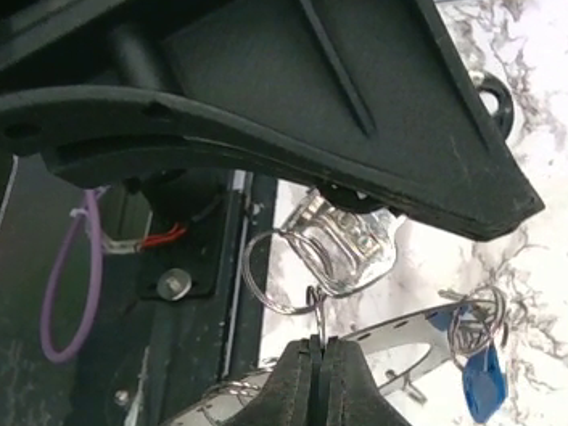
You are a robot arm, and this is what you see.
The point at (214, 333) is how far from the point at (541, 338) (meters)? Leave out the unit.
0.255
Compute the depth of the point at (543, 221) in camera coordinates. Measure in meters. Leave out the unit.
0.484
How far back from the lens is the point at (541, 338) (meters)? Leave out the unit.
0.432
